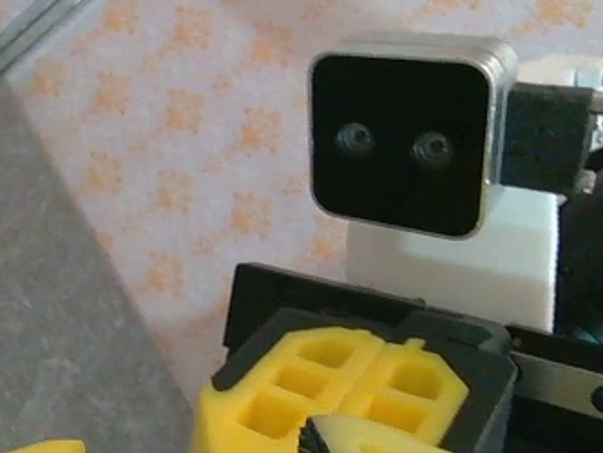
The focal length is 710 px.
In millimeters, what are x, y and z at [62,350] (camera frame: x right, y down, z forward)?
(-215, 113, 624)

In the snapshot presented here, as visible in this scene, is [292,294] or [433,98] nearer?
[433,98]

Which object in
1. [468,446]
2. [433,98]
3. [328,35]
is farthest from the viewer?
[328,35]

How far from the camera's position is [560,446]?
17.6cm

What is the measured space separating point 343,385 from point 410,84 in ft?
0.220

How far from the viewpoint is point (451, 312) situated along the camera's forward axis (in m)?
0.179

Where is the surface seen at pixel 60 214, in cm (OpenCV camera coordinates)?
(-26.2, -1.2, 74.8)

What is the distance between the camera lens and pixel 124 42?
81.3cm

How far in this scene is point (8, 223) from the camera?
2.147ft

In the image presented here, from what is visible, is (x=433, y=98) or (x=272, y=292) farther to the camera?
(x=272, y=292)

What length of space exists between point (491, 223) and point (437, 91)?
0.040 meters

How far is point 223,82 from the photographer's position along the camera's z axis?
787 mm

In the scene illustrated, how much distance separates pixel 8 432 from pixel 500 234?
45.1 cm

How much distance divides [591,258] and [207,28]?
24.91 inches

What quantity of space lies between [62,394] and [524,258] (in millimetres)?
502

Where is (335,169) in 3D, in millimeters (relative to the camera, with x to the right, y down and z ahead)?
(8, -14, 179)

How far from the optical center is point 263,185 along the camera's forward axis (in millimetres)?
781

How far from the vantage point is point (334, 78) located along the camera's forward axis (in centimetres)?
16.9

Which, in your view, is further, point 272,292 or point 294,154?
point 294,154

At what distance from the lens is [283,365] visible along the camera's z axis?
0.486 ft

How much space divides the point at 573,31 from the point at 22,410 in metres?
0.595

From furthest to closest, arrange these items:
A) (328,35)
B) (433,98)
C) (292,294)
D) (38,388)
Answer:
(328,35), (38,388), (292,294), (433,98)

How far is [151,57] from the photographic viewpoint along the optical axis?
2.643ft
